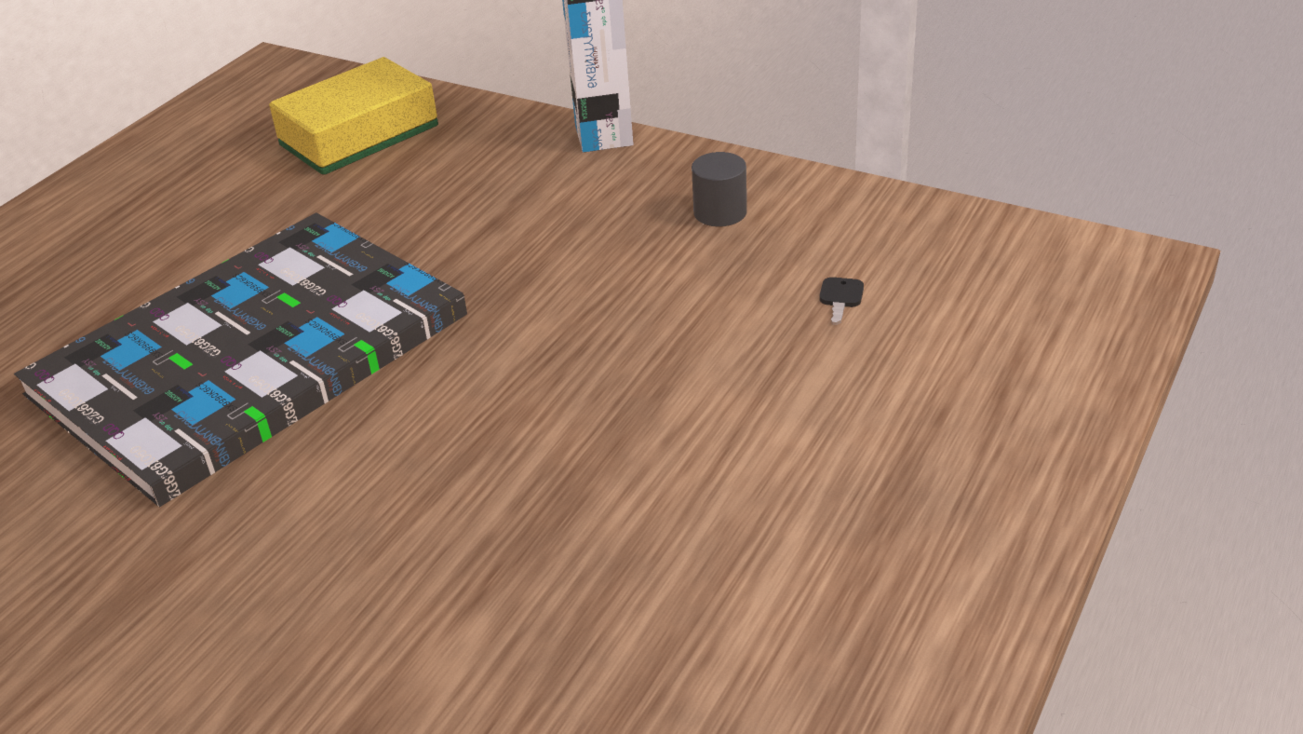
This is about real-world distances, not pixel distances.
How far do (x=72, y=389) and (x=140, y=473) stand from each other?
0.104m

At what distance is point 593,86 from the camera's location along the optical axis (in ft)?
3.514

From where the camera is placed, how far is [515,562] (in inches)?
30.08

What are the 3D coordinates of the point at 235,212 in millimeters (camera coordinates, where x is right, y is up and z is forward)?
(-315, 117, 1065)

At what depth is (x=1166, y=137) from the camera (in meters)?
2.610

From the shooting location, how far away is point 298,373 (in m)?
0.877

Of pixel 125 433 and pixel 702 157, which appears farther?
pixel 702 157

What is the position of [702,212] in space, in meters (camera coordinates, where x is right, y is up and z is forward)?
(0.036, 0.111, 1.009)

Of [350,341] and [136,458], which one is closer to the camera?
[136,458]

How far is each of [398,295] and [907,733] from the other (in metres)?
0.455

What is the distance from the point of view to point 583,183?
1069 millimetres

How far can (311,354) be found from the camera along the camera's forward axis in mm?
892

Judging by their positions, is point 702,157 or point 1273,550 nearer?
point 702,157

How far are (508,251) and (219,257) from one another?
0.695 ft

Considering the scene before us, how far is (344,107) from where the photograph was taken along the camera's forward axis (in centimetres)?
110.5

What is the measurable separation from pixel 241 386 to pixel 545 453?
199 mm

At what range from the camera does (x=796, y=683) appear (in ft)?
2.261
